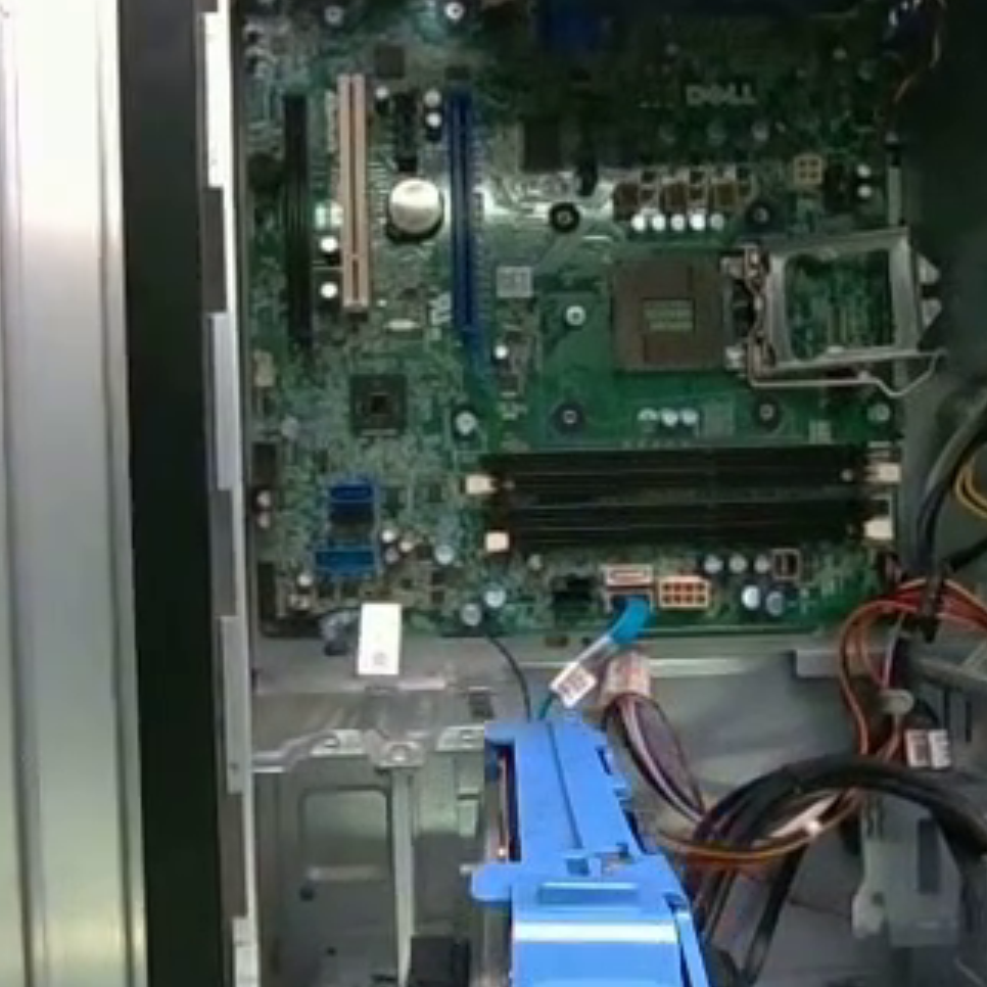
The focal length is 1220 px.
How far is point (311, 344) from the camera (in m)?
0.453
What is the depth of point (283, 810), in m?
0.469
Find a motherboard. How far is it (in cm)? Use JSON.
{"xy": [583, 304], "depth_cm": 45.8}
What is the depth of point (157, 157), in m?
0.298
